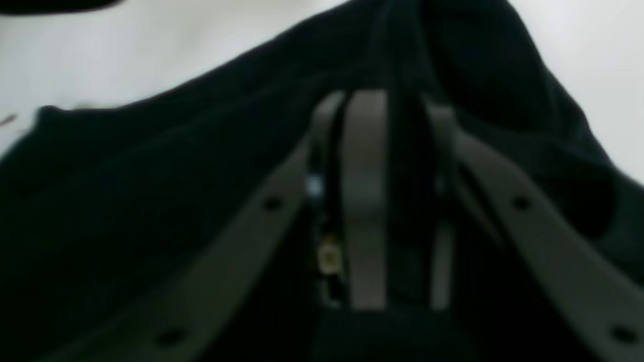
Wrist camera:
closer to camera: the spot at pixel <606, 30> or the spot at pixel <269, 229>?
The spot at pixel <269, 229>.
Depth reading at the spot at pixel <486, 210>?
Approx. 0.081 m.
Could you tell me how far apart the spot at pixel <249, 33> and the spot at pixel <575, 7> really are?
Approx. 0.156 m.
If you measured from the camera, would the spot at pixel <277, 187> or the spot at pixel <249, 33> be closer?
The spot at pixel <277, 187>.
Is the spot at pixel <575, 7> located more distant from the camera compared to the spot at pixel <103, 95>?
Nope.
